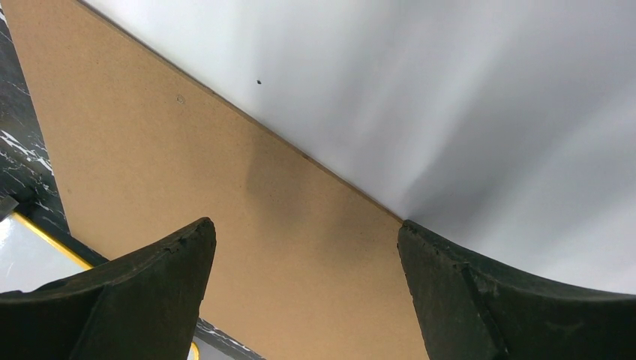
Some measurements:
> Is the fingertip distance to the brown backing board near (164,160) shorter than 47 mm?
No
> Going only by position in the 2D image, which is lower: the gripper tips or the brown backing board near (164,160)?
The gripper tips
